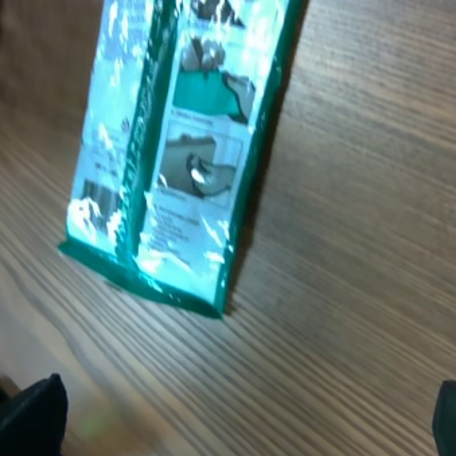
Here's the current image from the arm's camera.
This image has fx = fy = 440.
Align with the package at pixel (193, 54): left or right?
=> left
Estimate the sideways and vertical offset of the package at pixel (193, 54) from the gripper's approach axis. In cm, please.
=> 3.3 left; 6.5 up
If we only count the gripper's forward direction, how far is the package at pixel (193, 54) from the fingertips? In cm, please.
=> 18.8
